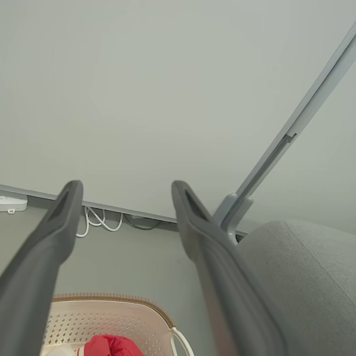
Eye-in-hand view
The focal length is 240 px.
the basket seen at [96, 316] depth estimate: 45.5 centimetres
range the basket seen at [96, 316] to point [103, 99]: 48.5 centimetres
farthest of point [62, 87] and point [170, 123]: point [170, 123]
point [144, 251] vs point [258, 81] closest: point [258, 81]
